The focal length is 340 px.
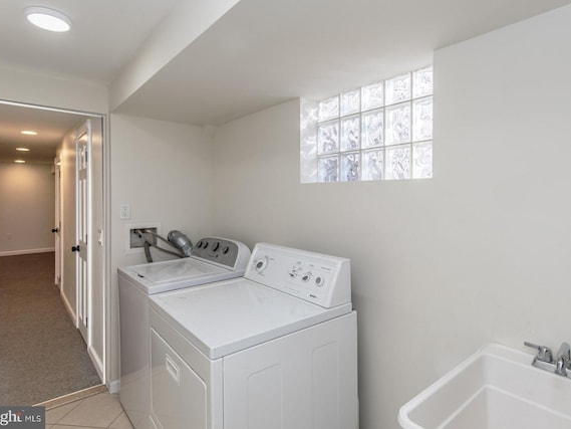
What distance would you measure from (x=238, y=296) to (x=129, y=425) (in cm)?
119

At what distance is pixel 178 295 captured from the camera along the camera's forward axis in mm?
1699

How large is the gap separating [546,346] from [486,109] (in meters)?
0.81

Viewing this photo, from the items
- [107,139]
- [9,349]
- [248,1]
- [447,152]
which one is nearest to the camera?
[248,1]

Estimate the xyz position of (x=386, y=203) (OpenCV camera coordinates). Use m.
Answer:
(0.46, -0.05, 1.53)

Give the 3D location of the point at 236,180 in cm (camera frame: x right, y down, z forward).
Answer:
(-36, -25, 255)

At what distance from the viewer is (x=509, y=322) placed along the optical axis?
3.76 feet

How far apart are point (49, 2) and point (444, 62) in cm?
155

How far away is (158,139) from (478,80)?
211 cm

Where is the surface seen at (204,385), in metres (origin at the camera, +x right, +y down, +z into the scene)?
(-0.27, 0.57, 1.16)

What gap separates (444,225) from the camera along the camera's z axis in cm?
132

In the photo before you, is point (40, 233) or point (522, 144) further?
point (40, 233)

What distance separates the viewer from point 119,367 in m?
2.37

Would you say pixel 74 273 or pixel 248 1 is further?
pixel 74 273

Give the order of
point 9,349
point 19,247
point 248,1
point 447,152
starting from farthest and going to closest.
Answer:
point 19,247 → point 9,349 → point 447,152 → point 248,1

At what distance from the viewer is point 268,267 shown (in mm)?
1837

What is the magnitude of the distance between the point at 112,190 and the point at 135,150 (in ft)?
1.06

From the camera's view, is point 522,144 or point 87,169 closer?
point 522,144

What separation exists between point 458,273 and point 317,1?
41.5 inches

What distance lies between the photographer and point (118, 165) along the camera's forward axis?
7.79 ft

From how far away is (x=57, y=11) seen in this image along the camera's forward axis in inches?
56.4

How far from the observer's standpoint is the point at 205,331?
1247mm

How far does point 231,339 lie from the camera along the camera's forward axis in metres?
1.18
